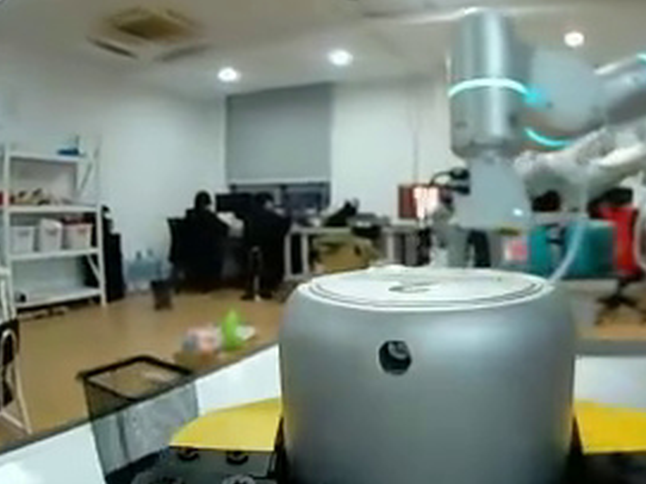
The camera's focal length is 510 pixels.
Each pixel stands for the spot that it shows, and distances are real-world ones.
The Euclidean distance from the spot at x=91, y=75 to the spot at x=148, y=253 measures 6.8 feet.
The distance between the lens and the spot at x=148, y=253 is 18.3 feet.
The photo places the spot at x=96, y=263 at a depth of 16.2 feet.
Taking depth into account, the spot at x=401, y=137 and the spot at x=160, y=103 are 9.4 feet apart.
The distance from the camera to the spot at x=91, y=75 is 15.9 feet.
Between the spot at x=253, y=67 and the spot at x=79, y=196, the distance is 7.6 feet.
